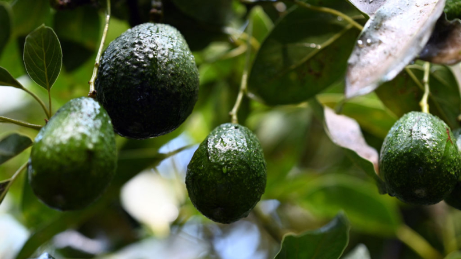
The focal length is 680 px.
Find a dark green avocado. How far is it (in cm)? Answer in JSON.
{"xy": [148, 80], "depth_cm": 50.4}
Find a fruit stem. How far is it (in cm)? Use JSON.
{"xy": [244, 75], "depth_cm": 62.6}
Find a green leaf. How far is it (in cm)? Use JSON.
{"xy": [300, 57], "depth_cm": 64.3}
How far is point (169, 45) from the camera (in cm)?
52.7
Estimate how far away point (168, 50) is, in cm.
52.1
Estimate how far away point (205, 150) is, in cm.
52.4
